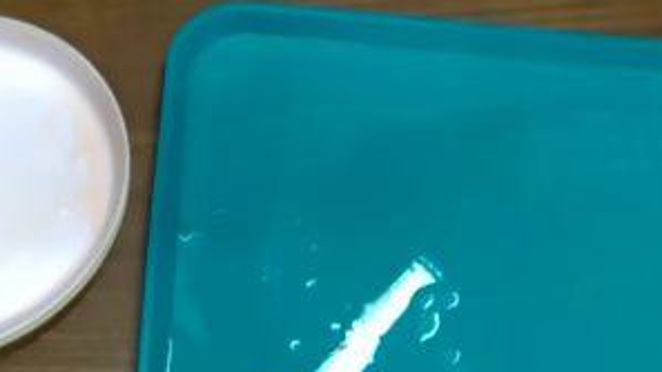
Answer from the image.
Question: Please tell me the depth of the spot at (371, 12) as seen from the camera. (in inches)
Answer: 18 in

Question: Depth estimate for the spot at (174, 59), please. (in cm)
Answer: 42 cm

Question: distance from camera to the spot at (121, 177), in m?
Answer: 0.37 m

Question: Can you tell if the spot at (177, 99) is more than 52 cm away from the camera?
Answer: no

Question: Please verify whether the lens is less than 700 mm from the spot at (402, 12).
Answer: yes

